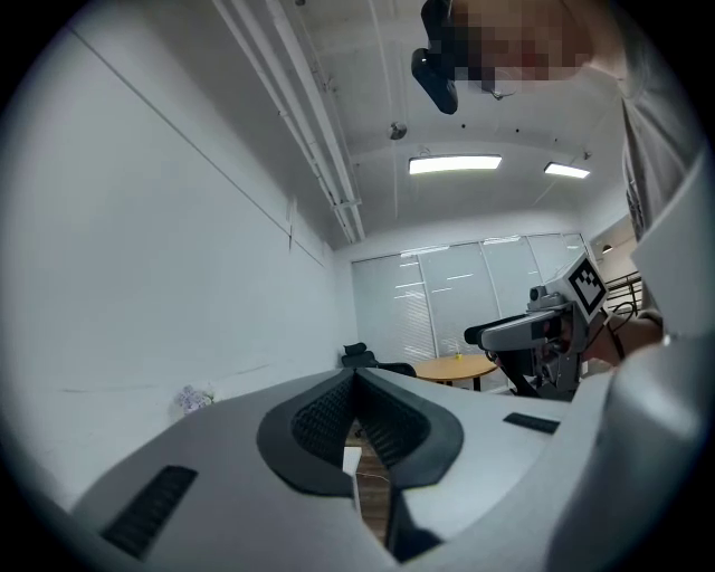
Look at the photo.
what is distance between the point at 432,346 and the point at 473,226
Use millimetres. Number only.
2049
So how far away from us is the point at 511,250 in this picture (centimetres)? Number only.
216.3
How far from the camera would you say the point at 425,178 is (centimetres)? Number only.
262.5
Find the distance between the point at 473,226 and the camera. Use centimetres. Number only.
238.2
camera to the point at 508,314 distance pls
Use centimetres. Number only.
196.5
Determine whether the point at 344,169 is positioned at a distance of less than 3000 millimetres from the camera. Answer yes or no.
Yes
